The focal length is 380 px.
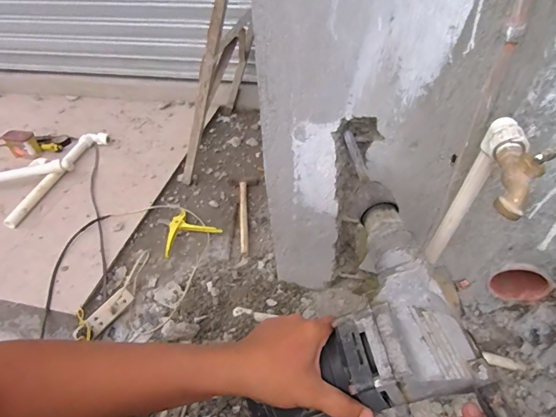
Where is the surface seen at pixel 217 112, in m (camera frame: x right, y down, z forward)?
(-0.256, -0.405, 1.581)

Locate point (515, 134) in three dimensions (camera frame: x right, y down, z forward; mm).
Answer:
(235, -73, 372)

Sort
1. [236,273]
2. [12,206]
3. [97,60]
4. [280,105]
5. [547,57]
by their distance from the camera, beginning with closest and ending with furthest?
[547,57], [280,105], [236,273], [12,206], [97,60]

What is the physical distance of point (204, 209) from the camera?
1.172 meters

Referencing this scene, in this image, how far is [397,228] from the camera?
450 mm

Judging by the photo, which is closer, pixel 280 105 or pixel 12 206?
pixel 280 105

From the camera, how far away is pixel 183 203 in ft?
3.913

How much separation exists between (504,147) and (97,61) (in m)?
1.726

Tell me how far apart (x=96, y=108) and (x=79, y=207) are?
67.4 centimetres

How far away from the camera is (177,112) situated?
5.160 feet

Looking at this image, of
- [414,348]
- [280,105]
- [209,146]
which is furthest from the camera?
[209,146]

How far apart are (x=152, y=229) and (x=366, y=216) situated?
793 mm

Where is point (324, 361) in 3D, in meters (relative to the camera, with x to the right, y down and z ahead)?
(0.047, 0.156, 0.383)

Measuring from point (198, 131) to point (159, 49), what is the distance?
2.307 ft

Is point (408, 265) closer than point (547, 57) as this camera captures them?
Yes

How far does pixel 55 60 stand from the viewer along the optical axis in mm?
1695

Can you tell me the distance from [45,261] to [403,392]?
992 mm

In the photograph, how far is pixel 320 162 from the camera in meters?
0.663

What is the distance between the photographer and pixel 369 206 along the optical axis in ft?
1.612

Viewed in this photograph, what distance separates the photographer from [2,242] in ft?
3.540

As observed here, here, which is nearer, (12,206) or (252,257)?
(252,257)

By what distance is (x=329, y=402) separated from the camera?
351 mm

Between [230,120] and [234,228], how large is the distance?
25.14 inches
